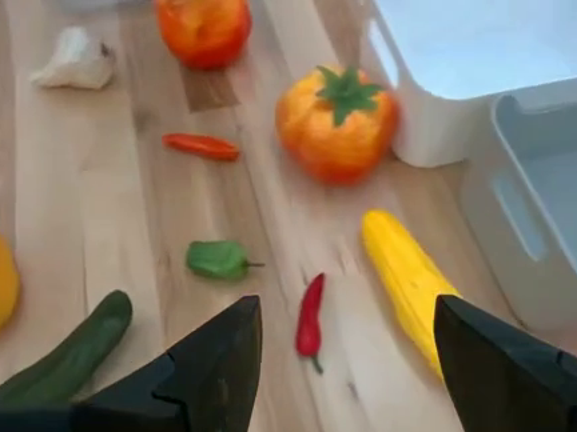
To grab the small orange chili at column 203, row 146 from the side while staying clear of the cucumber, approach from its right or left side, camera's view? right
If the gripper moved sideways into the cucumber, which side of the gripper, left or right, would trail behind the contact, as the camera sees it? right
